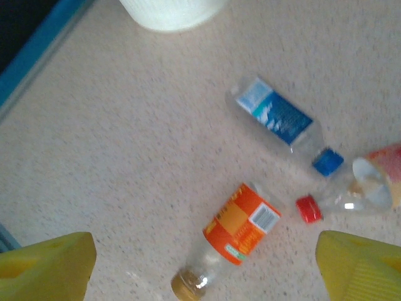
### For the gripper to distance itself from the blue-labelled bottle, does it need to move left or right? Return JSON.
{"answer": "left"}

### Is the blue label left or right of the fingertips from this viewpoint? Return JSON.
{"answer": "right"}

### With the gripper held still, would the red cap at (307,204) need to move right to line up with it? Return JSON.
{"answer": false}

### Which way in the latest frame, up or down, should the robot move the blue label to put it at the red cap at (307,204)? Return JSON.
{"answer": "down"}

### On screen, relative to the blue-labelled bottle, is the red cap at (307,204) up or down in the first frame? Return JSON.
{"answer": "down"}

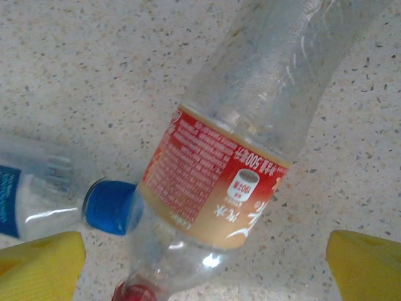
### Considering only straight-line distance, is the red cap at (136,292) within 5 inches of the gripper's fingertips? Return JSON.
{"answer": true}

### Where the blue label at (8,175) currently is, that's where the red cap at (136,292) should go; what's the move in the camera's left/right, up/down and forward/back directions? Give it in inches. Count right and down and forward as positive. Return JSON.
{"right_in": -2.6, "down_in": -2.6, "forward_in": -0.3}

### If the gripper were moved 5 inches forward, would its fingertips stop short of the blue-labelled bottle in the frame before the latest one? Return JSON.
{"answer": true}

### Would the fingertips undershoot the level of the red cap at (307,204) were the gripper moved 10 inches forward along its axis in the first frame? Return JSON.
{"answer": false}

